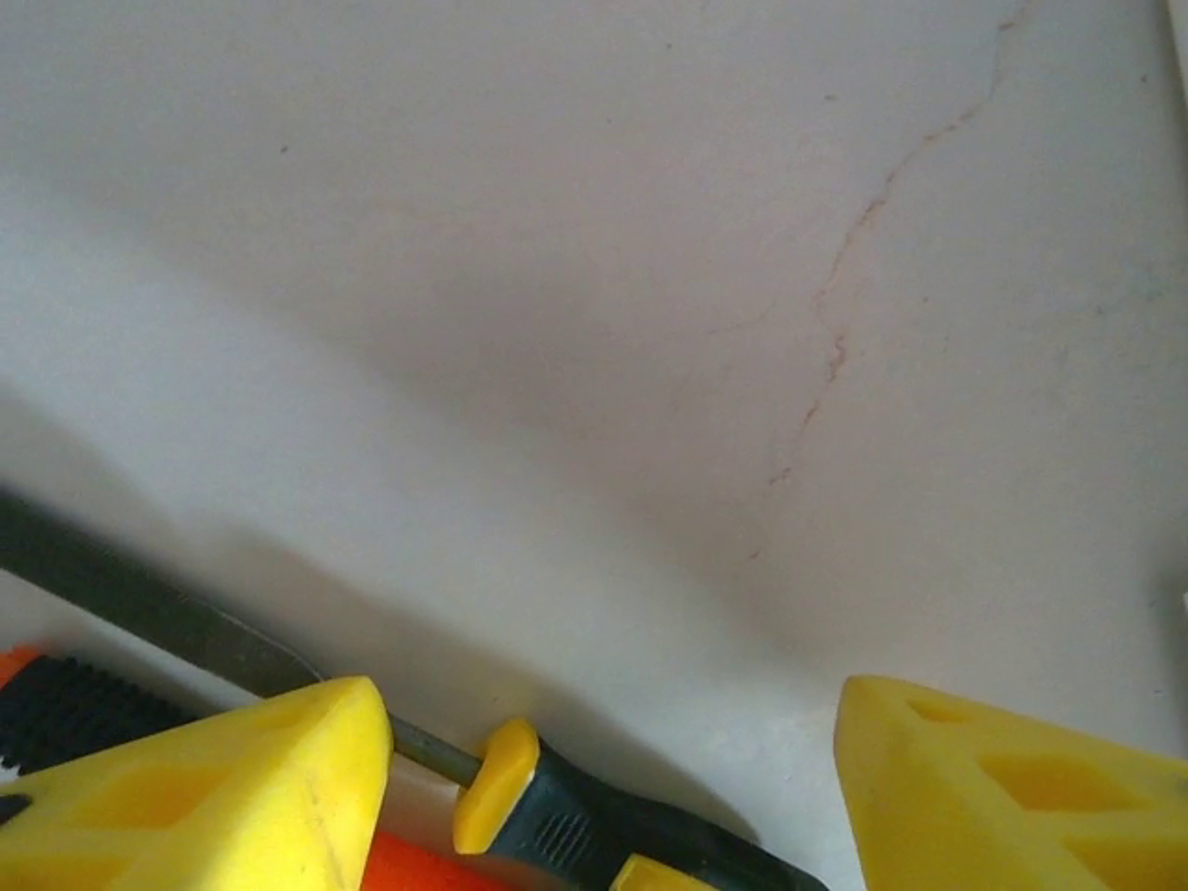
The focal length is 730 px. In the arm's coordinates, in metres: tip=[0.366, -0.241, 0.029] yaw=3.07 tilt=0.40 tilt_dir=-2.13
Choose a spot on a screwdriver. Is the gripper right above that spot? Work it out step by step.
Screwdriver: pixel (529, 808)
Spot straight below the gripper: (593, 683)
Gap right in the picture ≈ -0.010 m
Gap up in the picture ≈ -0.016 m
Picture right, in the arm's axes = (cos(yaw), sin(yaw)) = (cos(3.07), sin(3.07)) = (-0.997, 0.072)
Picture up, in the arm's axes = (-sin(yaw), cos(yaw)) = (-0.072, -0.997)
Move = gap right × picture right + gap up × picture up = -0.010 × (-0.997, 0.072) + (-0.016) × (-0.072, -0.997) = (0.011, 0.015) m
Target = tip + move = (0.366, -0.241) + (0.011, 0.015) = (0.377, -0.226) m
Length of the move = √(0.011² + 0.015²) = 0.019 m
Lined up (within 0.02 m)? 0.019 < 0.02, so yes
